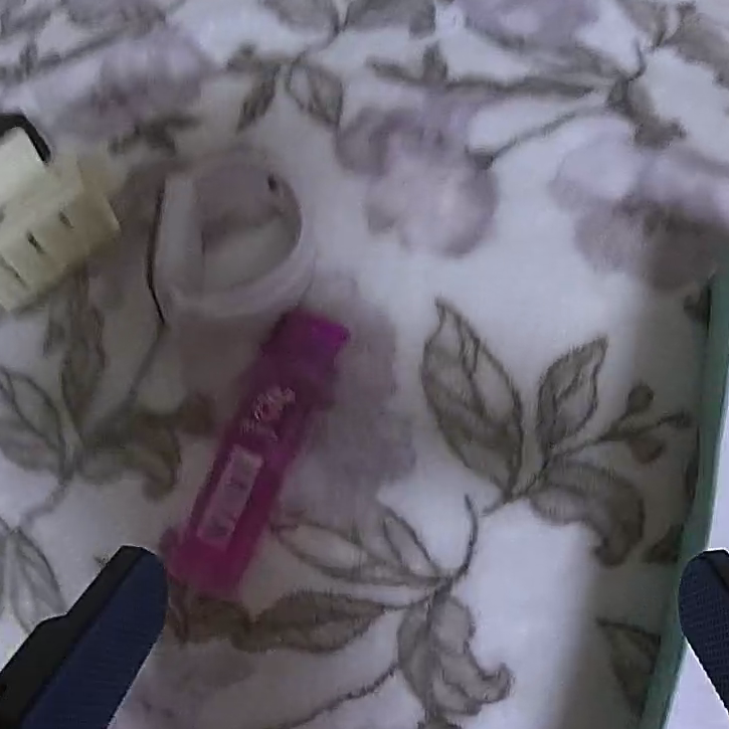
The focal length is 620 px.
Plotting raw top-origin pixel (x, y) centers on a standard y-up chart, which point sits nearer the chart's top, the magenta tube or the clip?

the magenta tube

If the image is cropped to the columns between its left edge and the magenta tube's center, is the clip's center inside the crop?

yes

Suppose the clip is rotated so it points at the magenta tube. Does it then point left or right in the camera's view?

right

